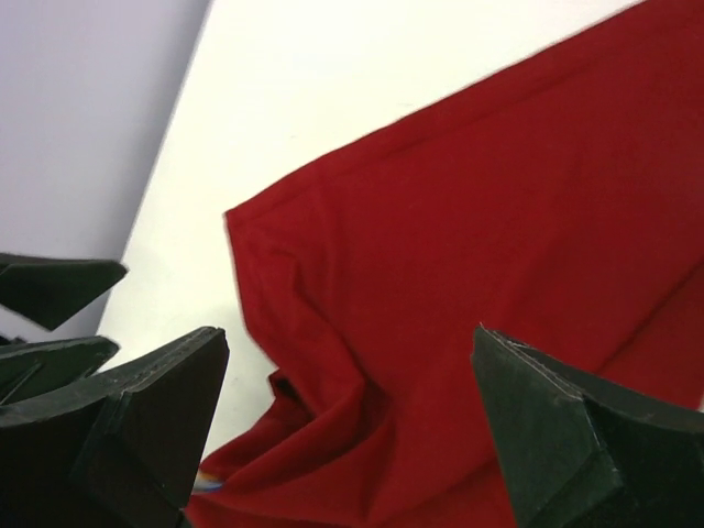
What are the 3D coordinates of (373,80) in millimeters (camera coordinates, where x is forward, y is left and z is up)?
(426, -23, 179)

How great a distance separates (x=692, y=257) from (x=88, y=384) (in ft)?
0.993

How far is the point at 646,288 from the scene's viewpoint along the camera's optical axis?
26.1 centimetres

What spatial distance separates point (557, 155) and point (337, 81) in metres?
0.246

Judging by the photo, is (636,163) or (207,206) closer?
(636,163)

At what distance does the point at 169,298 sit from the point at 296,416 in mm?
277

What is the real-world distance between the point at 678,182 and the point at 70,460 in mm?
323

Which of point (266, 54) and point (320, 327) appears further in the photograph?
point (266, 54)

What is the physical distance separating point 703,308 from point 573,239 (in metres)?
0.081

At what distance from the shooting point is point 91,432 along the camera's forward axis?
0.074 m

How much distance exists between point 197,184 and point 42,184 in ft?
0.768

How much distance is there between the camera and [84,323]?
0.714m

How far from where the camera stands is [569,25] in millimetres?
321

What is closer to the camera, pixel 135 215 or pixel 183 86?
pixel 183 86

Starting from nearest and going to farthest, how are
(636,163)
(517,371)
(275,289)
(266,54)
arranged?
(517,371) < (636,163) < (275,289) < (266,54)

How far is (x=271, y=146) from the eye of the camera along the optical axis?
501mm

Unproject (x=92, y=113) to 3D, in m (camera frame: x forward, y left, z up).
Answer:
(0.621, 0.372, 0.215)

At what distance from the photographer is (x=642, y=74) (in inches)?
11.19

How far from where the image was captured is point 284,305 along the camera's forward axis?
1.448 feet

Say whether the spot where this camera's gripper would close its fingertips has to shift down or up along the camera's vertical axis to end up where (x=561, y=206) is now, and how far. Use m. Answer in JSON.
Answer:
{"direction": "up", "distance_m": 0.058}

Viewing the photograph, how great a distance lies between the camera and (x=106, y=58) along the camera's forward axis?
60.9 cm

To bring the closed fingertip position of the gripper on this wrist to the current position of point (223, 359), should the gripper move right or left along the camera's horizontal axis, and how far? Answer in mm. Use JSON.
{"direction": "left", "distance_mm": 41}

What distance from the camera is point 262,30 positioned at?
55.4 cm

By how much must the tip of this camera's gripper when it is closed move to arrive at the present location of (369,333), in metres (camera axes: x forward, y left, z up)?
(0.226, -0.020, -0.043)

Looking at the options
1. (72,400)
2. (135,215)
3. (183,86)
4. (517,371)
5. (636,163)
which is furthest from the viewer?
(135,215)

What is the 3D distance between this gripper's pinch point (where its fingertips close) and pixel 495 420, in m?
0.058

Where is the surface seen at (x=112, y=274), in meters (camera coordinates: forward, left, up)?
(0.309, 0.170, -0.009)
